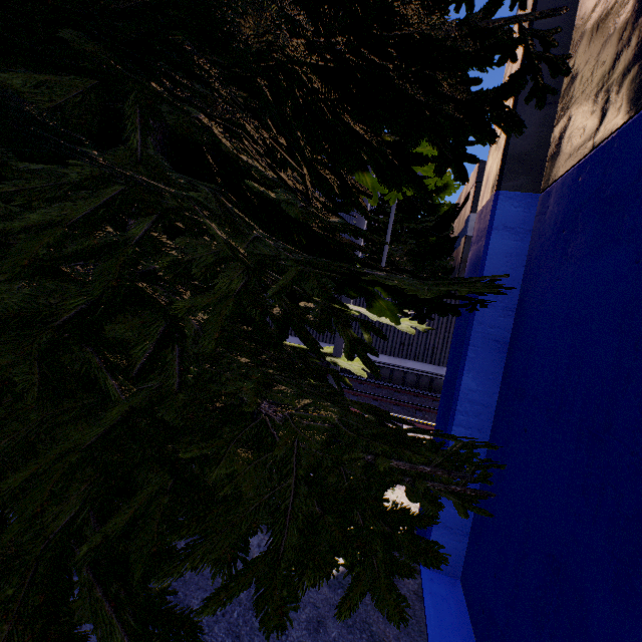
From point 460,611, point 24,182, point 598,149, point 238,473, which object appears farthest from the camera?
point 460,611

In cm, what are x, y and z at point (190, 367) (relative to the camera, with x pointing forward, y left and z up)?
(230, 94, -33)

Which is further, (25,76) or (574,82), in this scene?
(574,82)

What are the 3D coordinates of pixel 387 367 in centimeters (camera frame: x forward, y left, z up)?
(1133, -235, -165)

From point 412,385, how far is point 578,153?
9041 millimetres

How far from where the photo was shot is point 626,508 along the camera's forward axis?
181 cm

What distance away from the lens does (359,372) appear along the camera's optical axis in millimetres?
5656

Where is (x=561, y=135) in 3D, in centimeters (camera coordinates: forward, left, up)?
(362, -271, 209)

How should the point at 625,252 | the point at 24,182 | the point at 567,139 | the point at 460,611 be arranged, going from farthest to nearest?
the point at 460,611
the point at 567,139
the point at 24,182
the point at 625,252

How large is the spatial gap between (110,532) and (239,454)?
0.70 metres

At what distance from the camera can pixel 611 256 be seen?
2352mm

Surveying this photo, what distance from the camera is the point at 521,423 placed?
10.8 feet

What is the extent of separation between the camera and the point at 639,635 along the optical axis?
5.23ft

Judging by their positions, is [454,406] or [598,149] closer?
[598,149]

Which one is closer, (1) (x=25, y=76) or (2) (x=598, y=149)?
(1) (x=25, y=76)

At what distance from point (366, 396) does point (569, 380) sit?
9514mm

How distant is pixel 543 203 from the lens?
3.78 meters

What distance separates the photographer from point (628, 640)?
5.41ft

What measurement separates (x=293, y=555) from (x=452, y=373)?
4.09 meters

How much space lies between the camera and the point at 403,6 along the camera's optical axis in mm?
1487

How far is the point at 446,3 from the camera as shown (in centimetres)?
175

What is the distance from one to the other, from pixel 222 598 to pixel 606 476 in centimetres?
236

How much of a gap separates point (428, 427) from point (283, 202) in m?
8.97
